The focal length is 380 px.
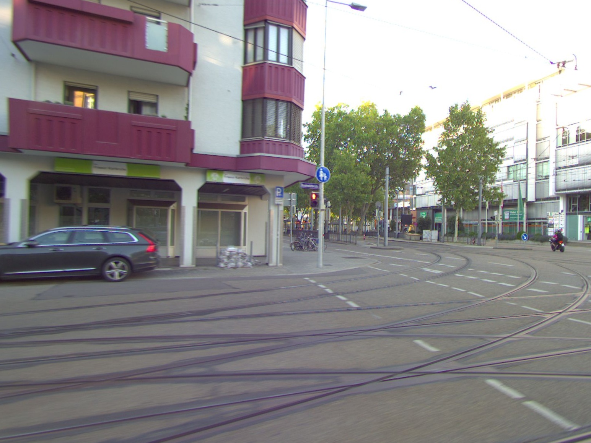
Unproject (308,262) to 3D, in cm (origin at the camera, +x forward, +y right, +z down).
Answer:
(1476, 53, 155)

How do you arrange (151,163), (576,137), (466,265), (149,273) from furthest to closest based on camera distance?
(576,137) → (466,265) → (151,163) → (149,273)

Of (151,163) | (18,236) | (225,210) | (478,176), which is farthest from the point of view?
(478,176)

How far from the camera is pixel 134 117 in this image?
11627mm

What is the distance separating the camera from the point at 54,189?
50.1ft

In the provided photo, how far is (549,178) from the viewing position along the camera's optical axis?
5484cm

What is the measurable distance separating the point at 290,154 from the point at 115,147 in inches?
219

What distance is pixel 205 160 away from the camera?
1332cm

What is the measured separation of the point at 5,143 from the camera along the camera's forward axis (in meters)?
11.4

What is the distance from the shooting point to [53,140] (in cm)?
1107

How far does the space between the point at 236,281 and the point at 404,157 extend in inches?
2071

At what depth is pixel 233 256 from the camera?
1379cm

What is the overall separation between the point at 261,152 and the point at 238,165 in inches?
39.6

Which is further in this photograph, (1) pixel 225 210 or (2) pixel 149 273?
(1) pixel 225 210

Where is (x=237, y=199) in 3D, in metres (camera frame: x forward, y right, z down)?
(18.21, -2.74, -1.03)

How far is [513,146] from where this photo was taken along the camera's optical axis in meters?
62.4

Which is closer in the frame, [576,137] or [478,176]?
[478,176]

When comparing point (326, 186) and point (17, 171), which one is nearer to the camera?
point (17, 171)

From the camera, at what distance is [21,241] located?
9920 mm

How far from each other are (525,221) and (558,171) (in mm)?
11094

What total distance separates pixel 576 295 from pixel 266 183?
10317mm

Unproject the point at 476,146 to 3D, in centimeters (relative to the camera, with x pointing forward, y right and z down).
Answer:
(3918, 1938, -776)

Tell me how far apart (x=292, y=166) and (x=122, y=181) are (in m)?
7.77
